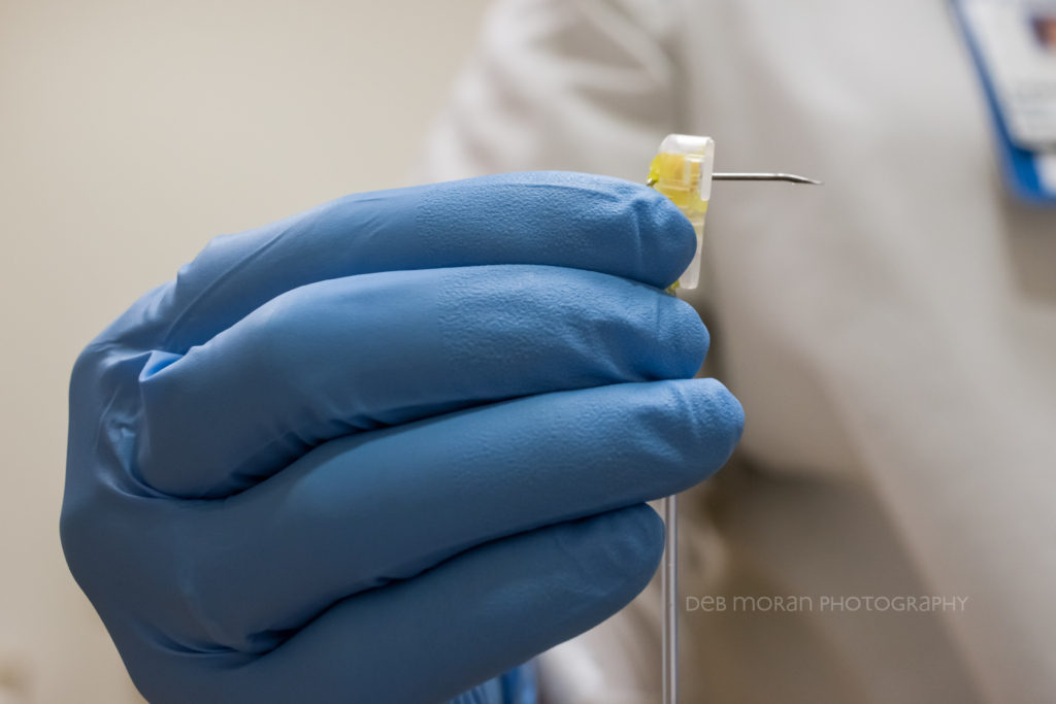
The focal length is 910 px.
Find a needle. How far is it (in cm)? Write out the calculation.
Pixel: (755, 177)
Edges: (646, 181), (821, 181)
Size in the image = 821 - 646 = 175 px
Physical size ~ 2.6 cm
Distance = focal length * physical size / size in the image = 910 * 2.6 / 175 = 13.5 cm
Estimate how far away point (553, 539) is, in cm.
13.2
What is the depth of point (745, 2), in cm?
18.6
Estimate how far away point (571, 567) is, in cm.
13.1
